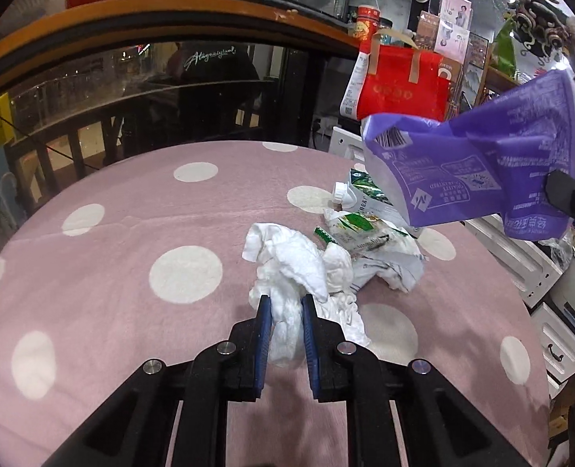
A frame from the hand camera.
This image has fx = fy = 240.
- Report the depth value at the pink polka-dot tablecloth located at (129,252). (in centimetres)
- 21.4 centimeters.
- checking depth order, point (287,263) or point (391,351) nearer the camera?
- Point (287,263).
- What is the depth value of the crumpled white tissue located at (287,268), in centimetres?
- 11.8 centimeters.
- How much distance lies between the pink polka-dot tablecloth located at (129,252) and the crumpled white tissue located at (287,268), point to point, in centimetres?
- 19.1 centimeters.
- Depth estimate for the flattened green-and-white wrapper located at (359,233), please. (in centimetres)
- 23.5 centimeters.
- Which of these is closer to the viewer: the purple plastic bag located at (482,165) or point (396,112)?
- The purple plastic bag located at (482,165).
